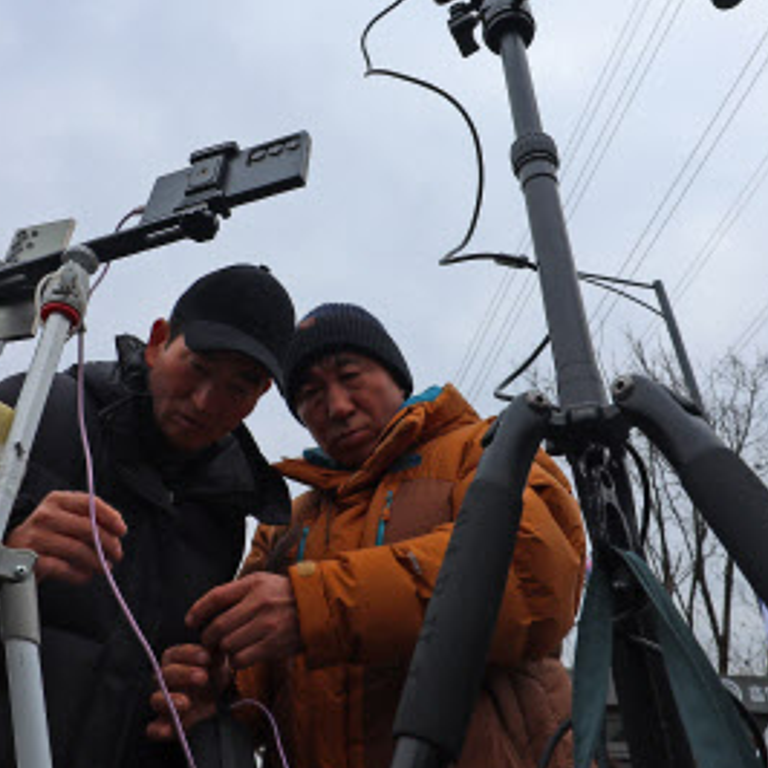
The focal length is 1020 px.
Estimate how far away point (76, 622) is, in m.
1.20
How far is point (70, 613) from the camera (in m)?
1.20
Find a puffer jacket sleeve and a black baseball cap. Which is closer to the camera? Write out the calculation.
Puffer jacket sleeve: pixel (411, 570), depth ≈ 111.3 cm
Black baseball cap: pixel (238, 316), depth ≈ 143.6 cm
Compare the depths: 111.3 < 143.6
Closer: puffer jacket sleeve
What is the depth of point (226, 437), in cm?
145.9
